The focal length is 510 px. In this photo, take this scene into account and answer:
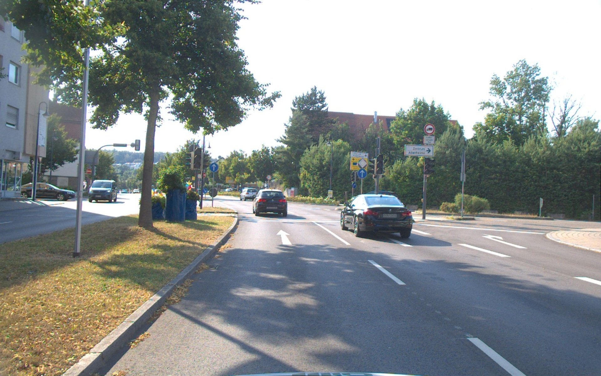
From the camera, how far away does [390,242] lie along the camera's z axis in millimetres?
15181

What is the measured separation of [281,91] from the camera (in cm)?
1584

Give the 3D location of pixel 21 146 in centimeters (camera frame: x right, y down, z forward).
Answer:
(-1943, -253, 3462)

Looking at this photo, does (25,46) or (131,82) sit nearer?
(25,46)

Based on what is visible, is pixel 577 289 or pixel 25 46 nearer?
pixel 25 46

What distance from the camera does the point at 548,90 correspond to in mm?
72289

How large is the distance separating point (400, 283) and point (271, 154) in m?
62.4

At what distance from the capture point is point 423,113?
219 feet

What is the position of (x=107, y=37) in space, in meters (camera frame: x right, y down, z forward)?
(-2.82, -2.01, 7.21)

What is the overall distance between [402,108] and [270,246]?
189ft

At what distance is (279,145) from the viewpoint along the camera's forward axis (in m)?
72.2

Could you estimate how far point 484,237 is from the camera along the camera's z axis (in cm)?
1745

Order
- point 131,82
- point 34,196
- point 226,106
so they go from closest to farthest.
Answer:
1. point 131,82
2. point 226,106
3. point 34,196

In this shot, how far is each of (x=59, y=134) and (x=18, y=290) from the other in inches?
2219

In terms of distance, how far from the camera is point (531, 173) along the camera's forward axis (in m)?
42.7

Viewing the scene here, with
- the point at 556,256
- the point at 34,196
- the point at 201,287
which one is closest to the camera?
the point at 201,287

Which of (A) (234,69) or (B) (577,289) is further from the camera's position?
(A) (234,69)

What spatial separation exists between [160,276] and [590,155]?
40925 mm

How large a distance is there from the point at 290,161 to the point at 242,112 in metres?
51.7

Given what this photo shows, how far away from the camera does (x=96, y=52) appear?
7.40 m

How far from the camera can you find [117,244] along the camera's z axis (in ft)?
40.2

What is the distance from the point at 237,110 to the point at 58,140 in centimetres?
4708

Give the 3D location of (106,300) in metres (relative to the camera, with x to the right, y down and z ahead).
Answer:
(-2.47, 1.37, 6.29)
